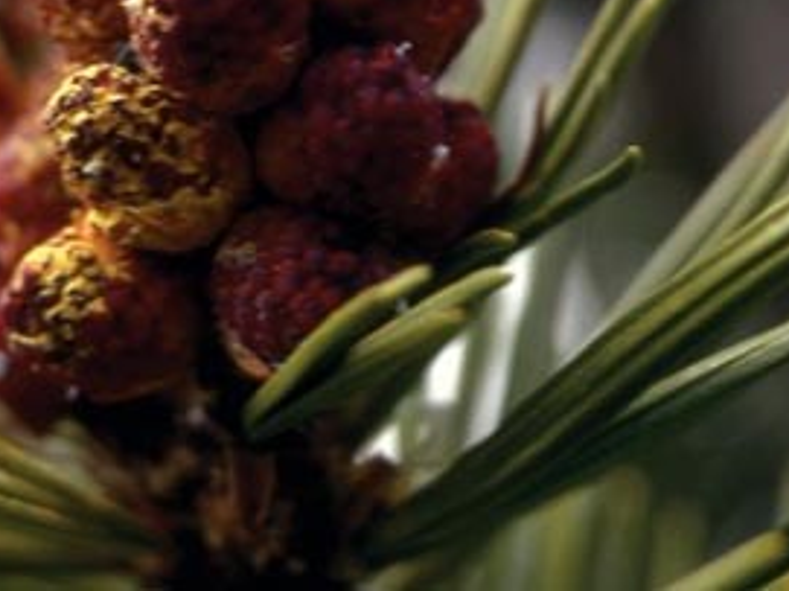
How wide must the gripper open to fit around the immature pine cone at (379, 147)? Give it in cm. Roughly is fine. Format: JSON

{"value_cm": 1}

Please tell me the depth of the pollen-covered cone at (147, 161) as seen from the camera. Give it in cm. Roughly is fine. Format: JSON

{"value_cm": 16}

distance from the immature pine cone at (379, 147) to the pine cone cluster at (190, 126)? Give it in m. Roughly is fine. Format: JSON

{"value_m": 0.01}

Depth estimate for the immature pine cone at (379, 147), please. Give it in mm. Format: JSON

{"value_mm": 165}

